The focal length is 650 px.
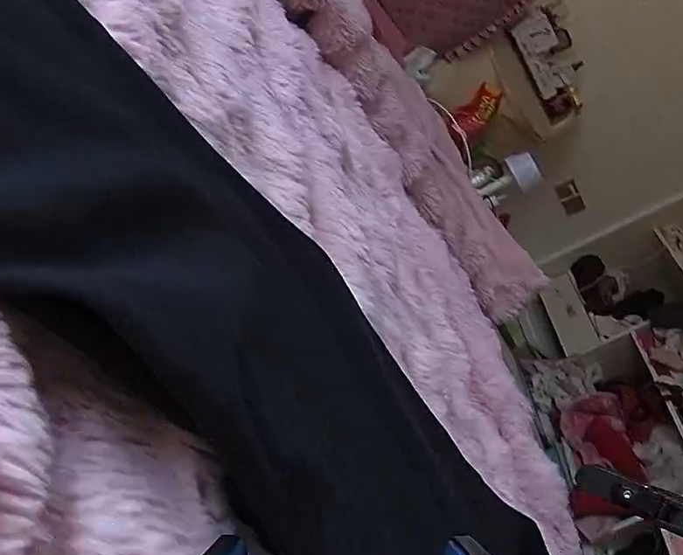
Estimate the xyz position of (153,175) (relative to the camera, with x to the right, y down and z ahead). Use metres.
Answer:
(-0.062, -0.035, 0.210)

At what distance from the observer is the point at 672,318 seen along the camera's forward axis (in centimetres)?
235.2

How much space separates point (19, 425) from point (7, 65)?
131 mm

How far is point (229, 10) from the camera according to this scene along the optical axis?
457mm

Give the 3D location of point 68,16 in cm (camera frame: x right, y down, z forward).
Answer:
(-10.8, -11.0, 23.5)

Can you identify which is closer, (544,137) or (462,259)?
(462,259)

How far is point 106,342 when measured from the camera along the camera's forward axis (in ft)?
0.548

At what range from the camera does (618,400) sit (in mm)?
2240

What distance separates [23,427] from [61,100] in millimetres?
127

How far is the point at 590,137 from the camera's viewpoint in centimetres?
244.9

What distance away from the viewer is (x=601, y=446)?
2.092 m

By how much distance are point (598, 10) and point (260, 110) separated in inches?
85.99

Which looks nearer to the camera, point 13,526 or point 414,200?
point 13,526

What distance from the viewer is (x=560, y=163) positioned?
2.511 metres

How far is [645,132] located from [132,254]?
8.733 ft

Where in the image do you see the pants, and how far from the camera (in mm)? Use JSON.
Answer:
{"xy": [71, 197], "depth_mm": 175}

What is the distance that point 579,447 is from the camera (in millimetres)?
2124

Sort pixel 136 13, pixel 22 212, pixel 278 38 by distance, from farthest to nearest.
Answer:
pixel 278 38 > pixel 136 13 > pixel 22 212
